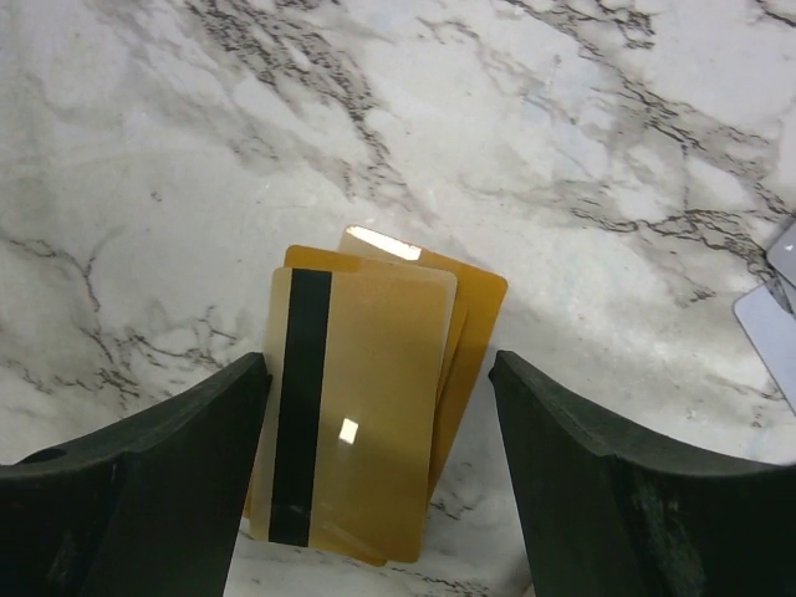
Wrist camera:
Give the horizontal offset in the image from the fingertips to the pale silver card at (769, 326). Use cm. The TCP must translate sideways to align with the pale silver card at (769, 326), by 12.1 centimetres right.
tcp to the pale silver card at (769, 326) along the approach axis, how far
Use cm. Moving straight along its axis, the tool tip reaches the level of the pale silver card at (769, 326) after 0.9 centimetres.
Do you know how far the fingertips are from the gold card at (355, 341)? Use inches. The gold card at (355, 341) lies roughly 0.6 inches from the fingertips.
